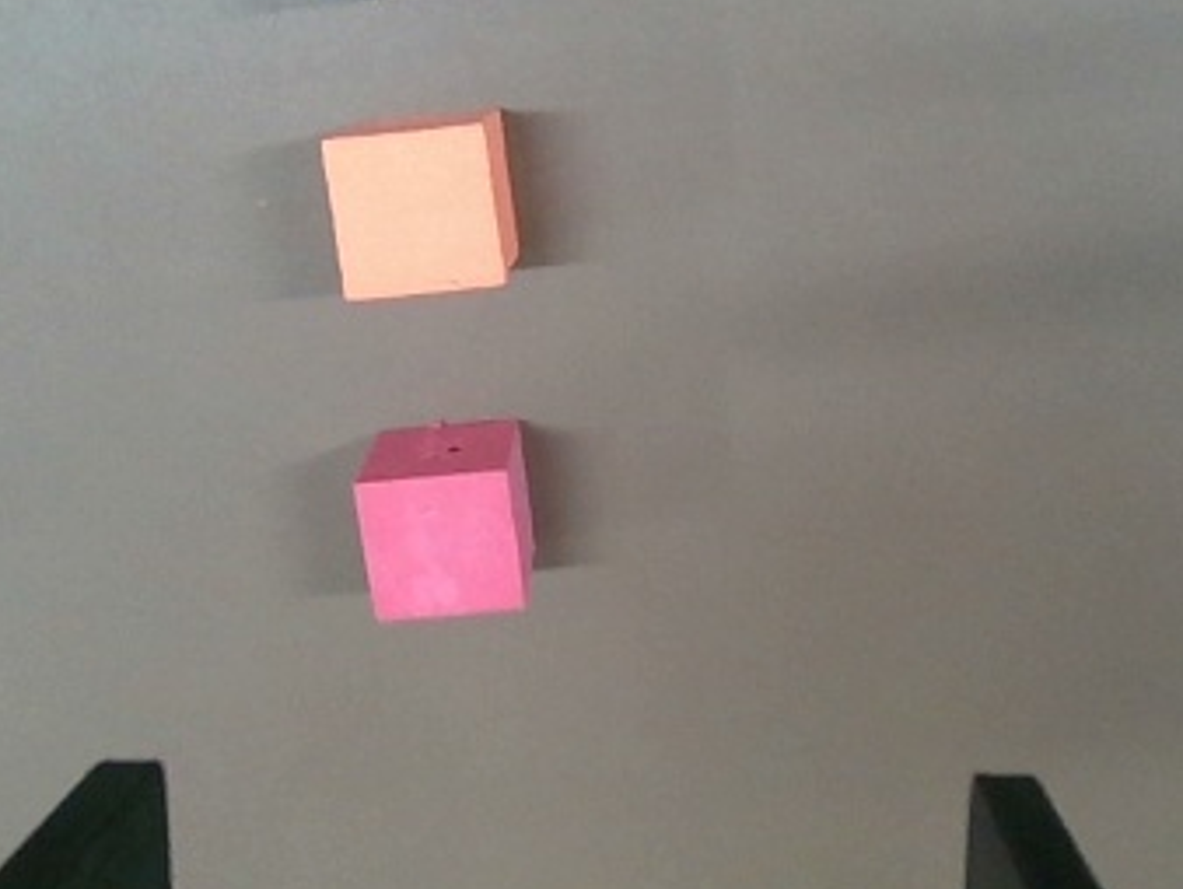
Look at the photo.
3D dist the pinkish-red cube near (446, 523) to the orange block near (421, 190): 5.1 inches.
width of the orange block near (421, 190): 2.5 inches.
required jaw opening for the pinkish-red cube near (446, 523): 2.6 inches.
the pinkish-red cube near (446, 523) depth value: 20.7 inches.
